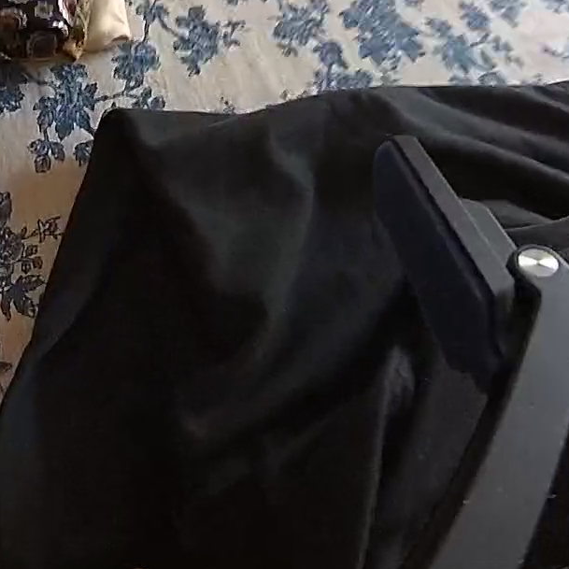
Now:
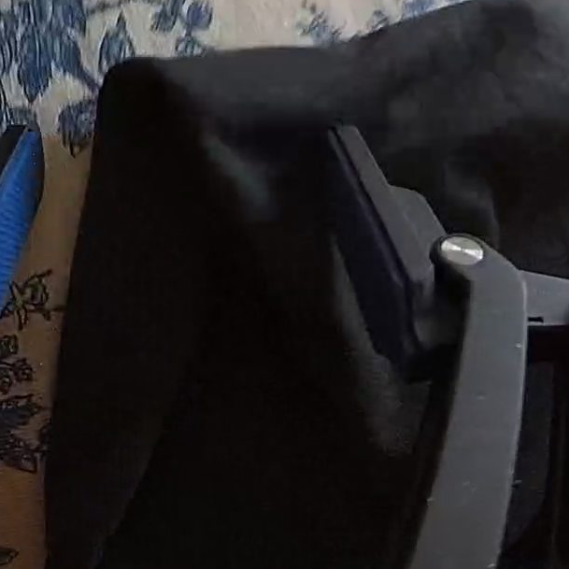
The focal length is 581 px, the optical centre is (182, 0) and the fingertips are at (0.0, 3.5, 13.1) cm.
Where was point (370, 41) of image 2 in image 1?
[256, 113]
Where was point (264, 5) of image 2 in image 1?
[197, 100]
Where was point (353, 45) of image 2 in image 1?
[245, 115]
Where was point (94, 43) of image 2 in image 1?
[98, 115]
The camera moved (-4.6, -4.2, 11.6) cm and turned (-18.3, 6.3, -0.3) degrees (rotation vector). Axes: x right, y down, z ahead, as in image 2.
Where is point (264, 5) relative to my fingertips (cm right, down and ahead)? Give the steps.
Same point in image 1: (197, 100)
Lens distortion: small
With the camera's turn undone = (197, 100) rotated by (18.3, -6.3, 0.3) degrees = (132, -87)
Disparity in x = 132 − 264 = -132 px
Pixels from centre = 132 − 182 = -50 px
Depth = (focal length × move right − pixels from centre × move ahead) ÷ disparity = (581 × (-4.6) − (-50) × 11.6) ÷ (-132) = (-2672.6 − (-580)) ÷ (-132) = -2092.6 ÷ (-132) = 15.9 cm
Right of the camera = (x − centre x) × depth ÷ focal length = (264 − 182) × 15.9 ÷ 581 = 2.2 cm
Down from the camera = (y − centre y) × depth ÷ focal length = (5 − 0) × 15.9 ÷ 581 = 0.1 cm
From the fingertips = (right, down, depth) − fingertips = (2.2, 0.1, 15.9) − (0.0, 3.5, 13.1) = (2.2, -3.4, 2.8) cm
Would the fingertips close on that exact spot? no
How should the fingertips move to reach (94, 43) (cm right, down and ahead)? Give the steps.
Same point in image 1: (98, 115)
Lens distortion: small
With the camera's turn undone = (98, 115) rotated by (18.3, -6.3, 0.3) degrees = (32, -73)
Disparity in y = -73 − 43 = -116 px
Pixels from centre = -73 − 0 = -73 px
Depth = (focal length × move down − pixels from centre × move ahead) ÷ disparity = (581 × (-4.2) − (-73) × 11.6) ÷ (-116) = (-2440.2 − (-846.8)) ÷ (-116) = -1593.4 ÷ (-116) = 13.7 cm
Right of the camera = (x − centre x) × depth ÷ focal length = (94 − 182) × 13.7 ÷ 581 = -2.1 cm
Down from the camera = (y − centre y) × depth ÷ focal length = (43 − 0) × 13.7 ÷ 581 = 1.0 cm
From the fingertips = (right, down, depth) − fingertips = (-2.1, 1.0, 13.7) − (0.0, 3.5, 13.1) = (-2.1, -2.5, 0.6) cm
Would the fingertips close on that exact spot? no
